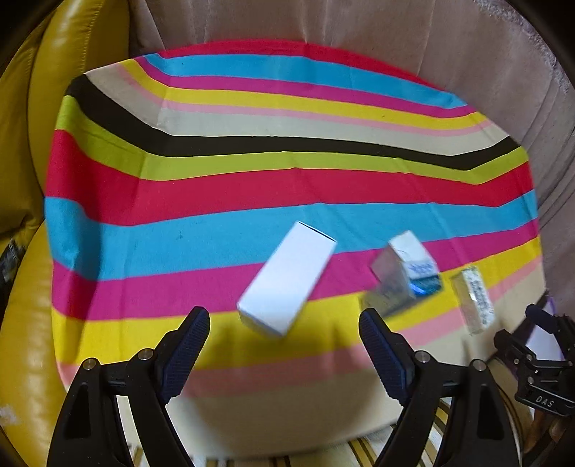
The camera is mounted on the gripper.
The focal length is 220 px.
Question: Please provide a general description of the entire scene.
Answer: Several small, pale boxes rest on a fabric covered in multicoloured stripes. Black gripper fingers extend into the view from the bottom edge, and a shiny yellow surface is visible along the left side. A greyish, gathered fabric hangs in the background.

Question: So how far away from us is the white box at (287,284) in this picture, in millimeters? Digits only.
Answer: 142

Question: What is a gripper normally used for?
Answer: Grasping and holding objects.

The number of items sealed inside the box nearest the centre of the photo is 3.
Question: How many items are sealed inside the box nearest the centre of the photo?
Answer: 3 items.

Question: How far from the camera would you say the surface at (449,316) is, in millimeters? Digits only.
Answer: 178

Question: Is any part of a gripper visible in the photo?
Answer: Yes, parts of a black gripper are visible.

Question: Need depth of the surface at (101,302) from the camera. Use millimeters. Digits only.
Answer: 147

